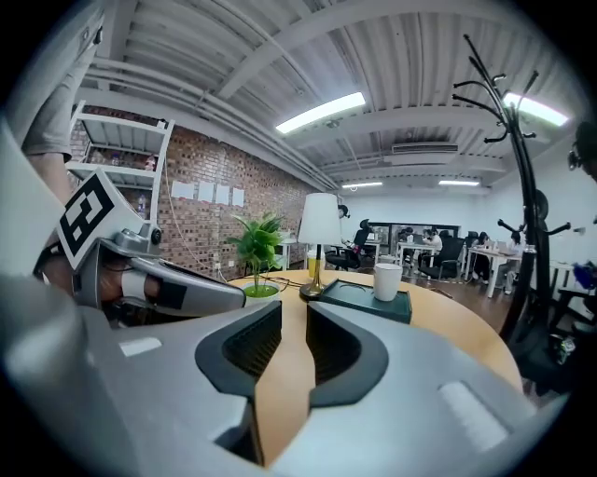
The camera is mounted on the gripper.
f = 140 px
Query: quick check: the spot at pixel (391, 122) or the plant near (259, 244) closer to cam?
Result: the plant near (259, 244)
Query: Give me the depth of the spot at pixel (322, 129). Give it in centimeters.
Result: about 215.3 centimeters
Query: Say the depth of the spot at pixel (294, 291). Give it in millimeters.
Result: about 560 millimeters
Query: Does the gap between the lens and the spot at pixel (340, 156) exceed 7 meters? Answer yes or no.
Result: no
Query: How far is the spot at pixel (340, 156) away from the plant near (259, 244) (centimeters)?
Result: about 379.6 centimeters
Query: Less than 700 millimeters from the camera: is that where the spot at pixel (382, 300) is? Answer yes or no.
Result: yes
